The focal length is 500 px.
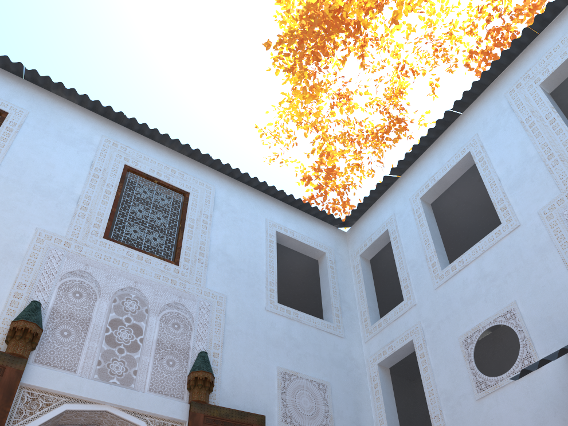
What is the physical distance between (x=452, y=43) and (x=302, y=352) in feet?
31.1

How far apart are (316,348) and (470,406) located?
148 centimetres

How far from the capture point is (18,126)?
4340mm

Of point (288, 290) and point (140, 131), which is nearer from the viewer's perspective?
point (140, 131)

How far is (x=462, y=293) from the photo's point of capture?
4043mm

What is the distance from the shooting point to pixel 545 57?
174 inches

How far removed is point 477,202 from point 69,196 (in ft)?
14.2

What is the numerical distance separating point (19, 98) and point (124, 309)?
2216 mm

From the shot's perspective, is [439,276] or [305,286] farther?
[305,286]

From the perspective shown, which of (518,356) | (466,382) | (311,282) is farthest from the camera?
(311,282)

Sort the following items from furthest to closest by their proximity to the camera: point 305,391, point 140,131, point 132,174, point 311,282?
1. point 311,282
2. point 140,131
3. point 132,174
4. point 305,391

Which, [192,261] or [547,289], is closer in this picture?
[547,289]

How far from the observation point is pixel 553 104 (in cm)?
419

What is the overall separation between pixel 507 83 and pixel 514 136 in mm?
640

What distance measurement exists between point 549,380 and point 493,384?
1.35ft

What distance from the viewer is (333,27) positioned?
32.0ft

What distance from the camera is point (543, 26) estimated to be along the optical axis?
15.3 feet

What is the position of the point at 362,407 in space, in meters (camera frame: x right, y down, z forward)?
(0.71, 1.74, 4.32)

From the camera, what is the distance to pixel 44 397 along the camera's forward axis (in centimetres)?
294

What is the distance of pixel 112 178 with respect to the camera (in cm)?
453

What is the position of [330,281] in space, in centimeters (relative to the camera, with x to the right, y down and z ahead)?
(49, 73, 528)

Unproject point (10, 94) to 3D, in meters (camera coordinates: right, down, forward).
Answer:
(-2.36, -1.01, 4.55)

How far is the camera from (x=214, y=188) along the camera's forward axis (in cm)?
524
